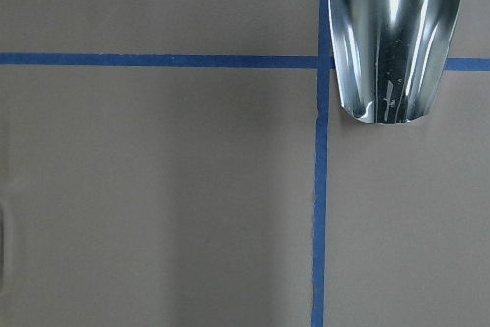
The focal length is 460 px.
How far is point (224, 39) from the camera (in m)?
0.379
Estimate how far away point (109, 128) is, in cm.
38.5
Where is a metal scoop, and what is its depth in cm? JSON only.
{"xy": [394, 20], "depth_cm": 33.5}
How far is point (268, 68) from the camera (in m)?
0.377
